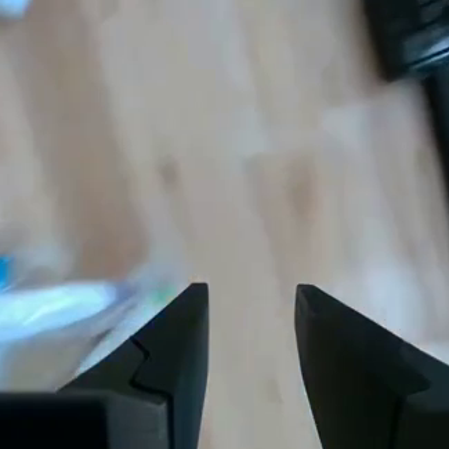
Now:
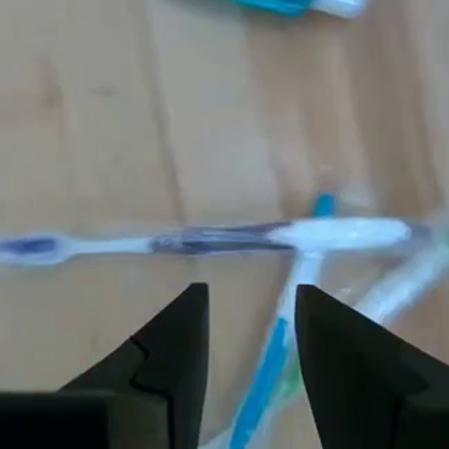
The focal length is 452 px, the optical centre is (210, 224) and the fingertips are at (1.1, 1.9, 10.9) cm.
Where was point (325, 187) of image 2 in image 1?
out of view
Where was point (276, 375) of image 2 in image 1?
out of view
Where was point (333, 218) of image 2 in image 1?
[7, 295]
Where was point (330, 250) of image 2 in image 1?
[7, 340]
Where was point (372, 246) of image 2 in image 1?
[68, 322]
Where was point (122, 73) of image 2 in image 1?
out of view
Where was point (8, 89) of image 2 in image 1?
out of view
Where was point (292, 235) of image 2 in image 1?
out of view
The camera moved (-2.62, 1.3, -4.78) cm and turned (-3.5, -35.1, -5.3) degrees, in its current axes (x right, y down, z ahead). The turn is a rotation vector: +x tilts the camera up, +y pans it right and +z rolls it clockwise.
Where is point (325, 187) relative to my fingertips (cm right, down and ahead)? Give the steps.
Same point in image 1: out of view, so can't triangulate
Depth by eye ≈ 20.9 cm
Right of the camera = (x - centre x) × depth / focal length = (325 - 210) × 20.9 / 452 = 5.3 cm
Down from the camera = (y - centre y) × depth / focal length = (187 - 224) × 20.9 / 452 = -1.7 cm
Offset = (right, down, depth) - fingertips = (5.3, -1.7, 20.9) - (1.1, 1.9, 10.9) = (4.2, -3.6, 10.0) cm
Would closing now pinch that exact spot? no
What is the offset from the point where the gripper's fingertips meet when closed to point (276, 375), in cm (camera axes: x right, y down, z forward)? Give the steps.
Same point in image 1: out of view, so can't triangulate
Depth by eye ≈ 19.3 cm
Right of the camera = (x - centre x) × depth / focal length = (276 - 210) × 19.3 / 452 = 2.8 cm
Down from the camera = (y - centre y) × depth / focal length = (375 - 224) × 19.3 / 452 = 6.4 cm
Offset = (right, down, depth) - fingertips = (2.8, 6.4, 19.3) - (1.1, 1.9, 10.9) = (1.7, 4.5, 8.4) cm
Would closing now pinch that exact spot? no
